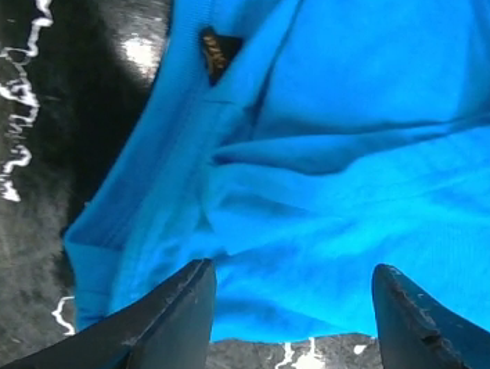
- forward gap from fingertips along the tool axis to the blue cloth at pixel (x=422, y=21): 10.3 centimeters
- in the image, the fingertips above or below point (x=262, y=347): above
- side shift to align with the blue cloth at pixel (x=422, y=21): right 4.8 centimeters
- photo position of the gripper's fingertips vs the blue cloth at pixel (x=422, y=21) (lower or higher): lower
